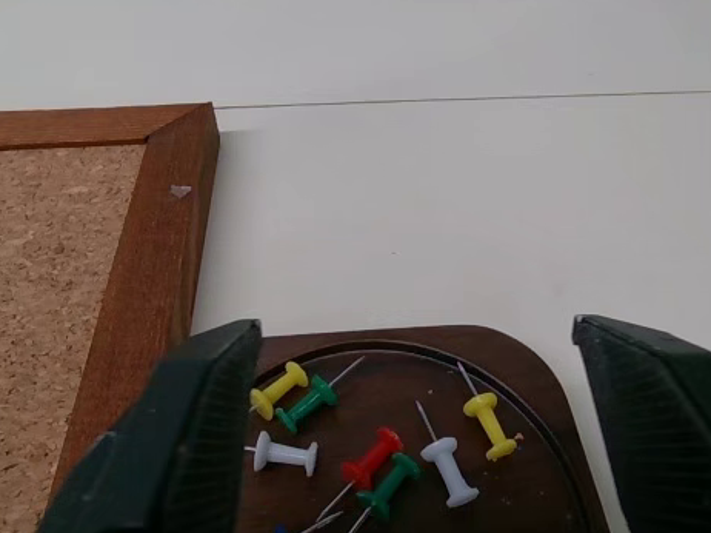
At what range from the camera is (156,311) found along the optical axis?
0.148m

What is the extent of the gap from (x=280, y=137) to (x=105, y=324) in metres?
0.095

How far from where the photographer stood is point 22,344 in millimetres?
145

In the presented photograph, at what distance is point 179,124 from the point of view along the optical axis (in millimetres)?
195

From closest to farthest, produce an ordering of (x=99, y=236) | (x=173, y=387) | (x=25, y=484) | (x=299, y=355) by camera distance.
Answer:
(x=173, y=387) → (x=25, y=484) → (x=299, y=355) → (x=99, y=236)

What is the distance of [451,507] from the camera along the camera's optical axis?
0.124 metres

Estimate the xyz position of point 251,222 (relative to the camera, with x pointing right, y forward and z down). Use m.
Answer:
(-0.032, 0.185, -0.013)

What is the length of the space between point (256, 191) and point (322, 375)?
0.075 meters

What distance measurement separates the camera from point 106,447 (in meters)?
0.064

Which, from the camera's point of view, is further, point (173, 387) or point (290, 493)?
point (290, 493)

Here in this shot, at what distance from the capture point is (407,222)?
19.0 centimetres

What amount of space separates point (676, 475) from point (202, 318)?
0.121m

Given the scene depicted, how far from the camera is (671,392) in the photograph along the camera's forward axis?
0.071m

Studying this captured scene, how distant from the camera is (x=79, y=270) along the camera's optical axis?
0.522 ft

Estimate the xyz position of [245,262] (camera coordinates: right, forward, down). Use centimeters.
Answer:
(-3.2, 17.5, -0.1)

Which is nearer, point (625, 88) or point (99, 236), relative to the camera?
point (99, 236)

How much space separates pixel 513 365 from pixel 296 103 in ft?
0.433

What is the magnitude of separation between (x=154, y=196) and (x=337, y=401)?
8.2 cm

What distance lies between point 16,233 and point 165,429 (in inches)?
5.13

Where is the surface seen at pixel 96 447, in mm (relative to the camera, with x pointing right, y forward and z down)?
(-28, 64, 19)

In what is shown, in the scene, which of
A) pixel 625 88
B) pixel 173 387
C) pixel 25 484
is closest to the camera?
pixel 173 387

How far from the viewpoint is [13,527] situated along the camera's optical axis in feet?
0.384
